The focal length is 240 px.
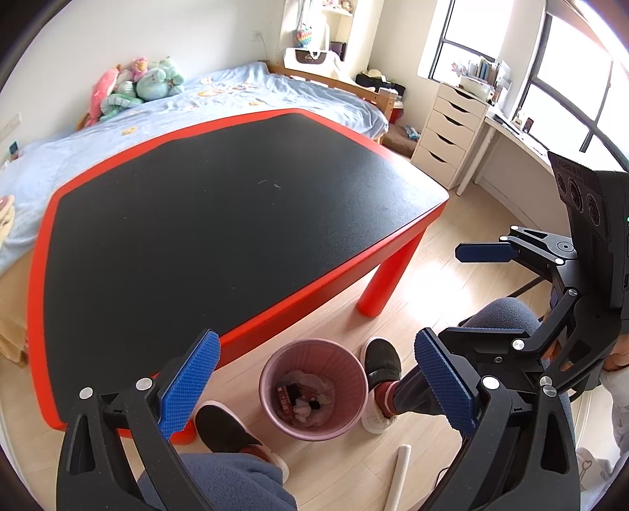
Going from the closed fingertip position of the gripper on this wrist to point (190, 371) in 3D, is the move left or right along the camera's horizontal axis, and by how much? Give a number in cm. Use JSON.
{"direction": "left", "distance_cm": 5.0}

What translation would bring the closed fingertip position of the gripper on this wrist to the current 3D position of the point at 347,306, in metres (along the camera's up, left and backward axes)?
(-0.095, -0.096, -0.637)

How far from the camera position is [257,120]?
49.9 centimetres

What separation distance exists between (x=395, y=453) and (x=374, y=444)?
0.243 ft

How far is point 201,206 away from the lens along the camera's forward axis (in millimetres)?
286

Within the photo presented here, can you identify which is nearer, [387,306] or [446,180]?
[387,306]

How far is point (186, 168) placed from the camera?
0.339 meters

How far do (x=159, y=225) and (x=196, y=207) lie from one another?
2.19 inches

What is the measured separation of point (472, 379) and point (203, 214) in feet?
1.015

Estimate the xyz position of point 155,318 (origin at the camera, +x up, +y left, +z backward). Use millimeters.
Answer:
(-50, 152, -187)

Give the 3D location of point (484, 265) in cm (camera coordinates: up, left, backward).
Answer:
(0.4, -83.8, -100.8)

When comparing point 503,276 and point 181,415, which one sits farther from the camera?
point 503,276

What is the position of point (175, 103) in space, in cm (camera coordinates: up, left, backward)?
(75.0, 65.5, -78.0)

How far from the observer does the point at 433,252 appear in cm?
99.3

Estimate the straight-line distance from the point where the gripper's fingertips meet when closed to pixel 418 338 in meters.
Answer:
0.055

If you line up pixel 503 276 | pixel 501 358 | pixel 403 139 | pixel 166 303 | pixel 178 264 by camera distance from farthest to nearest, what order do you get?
pixel 403 139 → pixel 503 276 → pixel 178 264 → pixel 166 303 → pixel 501 358

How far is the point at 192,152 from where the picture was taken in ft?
1.230

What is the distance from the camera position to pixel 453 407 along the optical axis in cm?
6.7

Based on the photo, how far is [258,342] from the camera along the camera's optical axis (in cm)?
22.7

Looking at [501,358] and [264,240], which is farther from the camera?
[264,240]

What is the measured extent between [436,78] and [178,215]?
2.479 meters

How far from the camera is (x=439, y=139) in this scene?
1257 mm

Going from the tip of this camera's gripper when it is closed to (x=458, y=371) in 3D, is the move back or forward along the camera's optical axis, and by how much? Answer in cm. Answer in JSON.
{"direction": "back", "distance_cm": 5.8}

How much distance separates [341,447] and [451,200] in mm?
1453

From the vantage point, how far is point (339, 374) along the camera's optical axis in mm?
533

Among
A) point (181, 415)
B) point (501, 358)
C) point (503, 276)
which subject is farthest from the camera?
point (503, 276)

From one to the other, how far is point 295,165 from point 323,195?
9.1 cm
